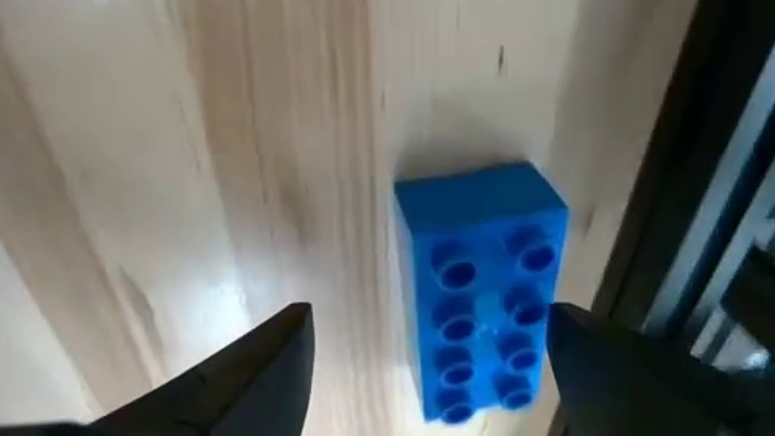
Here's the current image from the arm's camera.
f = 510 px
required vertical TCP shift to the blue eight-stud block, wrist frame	0.8 centimeters up.
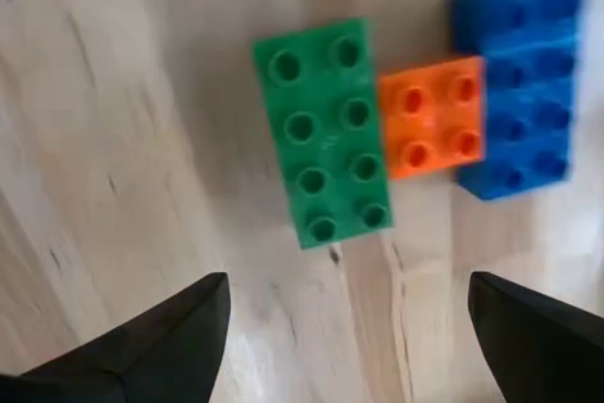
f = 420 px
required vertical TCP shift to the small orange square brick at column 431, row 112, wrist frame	4.1 centimeters up.
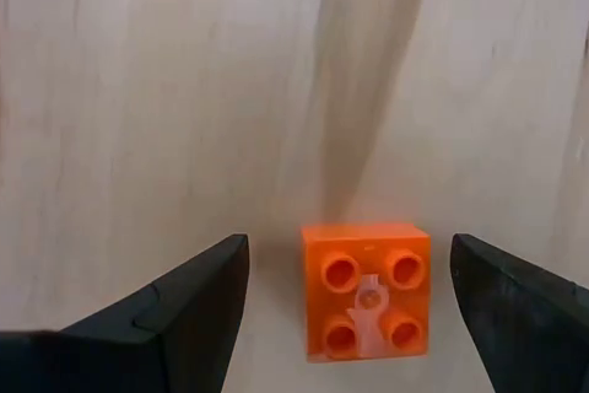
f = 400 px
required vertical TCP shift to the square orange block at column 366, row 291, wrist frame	0.3 centimeters down.
